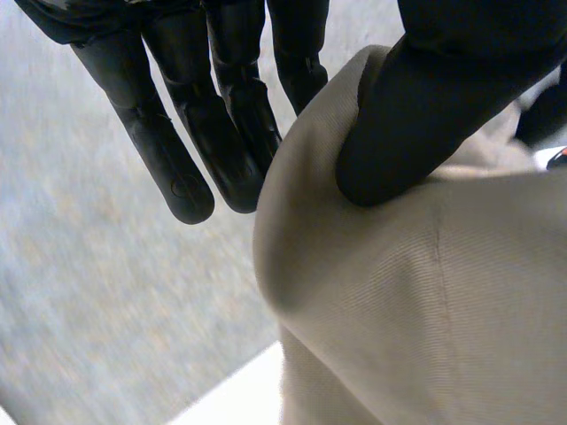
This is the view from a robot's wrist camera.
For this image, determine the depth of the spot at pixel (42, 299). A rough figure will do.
24 inches
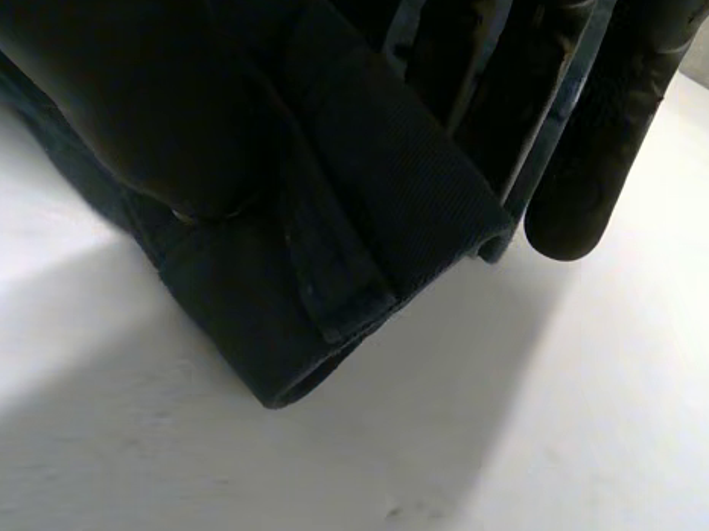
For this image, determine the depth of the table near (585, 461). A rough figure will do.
5 inches
